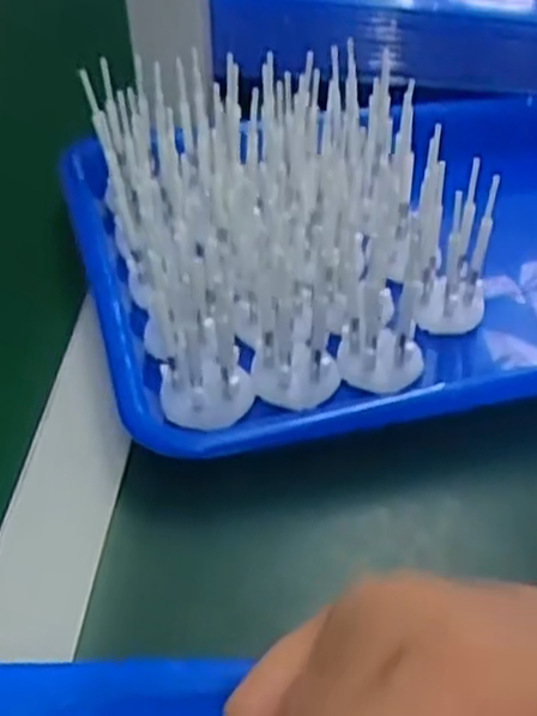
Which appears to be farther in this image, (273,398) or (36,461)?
(36,461)

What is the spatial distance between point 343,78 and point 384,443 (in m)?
0.213

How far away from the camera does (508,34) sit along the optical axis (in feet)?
1.898

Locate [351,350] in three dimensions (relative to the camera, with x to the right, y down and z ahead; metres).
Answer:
(0.037, -0.003, 0.404)

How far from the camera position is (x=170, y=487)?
0.363 metres

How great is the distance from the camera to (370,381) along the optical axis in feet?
1.300

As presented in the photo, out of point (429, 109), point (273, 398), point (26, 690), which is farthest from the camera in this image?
point (429, 109)

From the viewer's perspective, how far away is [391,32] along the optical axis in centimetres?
56.3

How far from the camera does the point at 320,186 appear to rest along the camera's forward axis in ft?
1.570

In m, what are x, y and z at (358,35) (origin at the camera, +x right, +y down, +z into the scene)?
(0.055, -0.184, 0.557)

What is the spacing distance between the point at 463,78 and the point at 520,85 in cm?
3.7

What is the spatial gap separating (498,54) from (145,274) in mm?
287

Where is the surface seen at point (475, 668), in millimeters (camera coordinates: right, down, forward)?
(36, 54, 149)

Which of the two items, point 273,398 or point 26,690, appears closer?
point 26,690

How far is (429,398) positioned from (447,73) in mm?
281

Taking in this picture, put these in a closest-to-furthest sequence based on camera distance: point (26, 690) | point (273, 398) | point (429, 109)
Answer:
1. point (26, 690)
2. point (273, 398)
3. point (429, 109)

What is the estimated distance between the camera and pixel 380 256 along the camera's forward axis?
47.0 centimetres

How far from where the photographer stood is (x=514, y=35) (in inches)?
22.76

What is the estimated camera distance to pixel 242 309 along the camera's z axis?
16.27 inches

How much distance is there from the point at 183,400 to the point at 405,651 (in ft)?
0.777

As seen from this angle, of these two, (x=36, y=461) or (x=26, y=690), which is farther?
(x=36, y=461)

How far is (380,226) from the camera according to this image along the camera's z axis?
48.8 cm

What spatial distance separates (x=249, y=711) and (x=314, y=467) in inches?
6.99
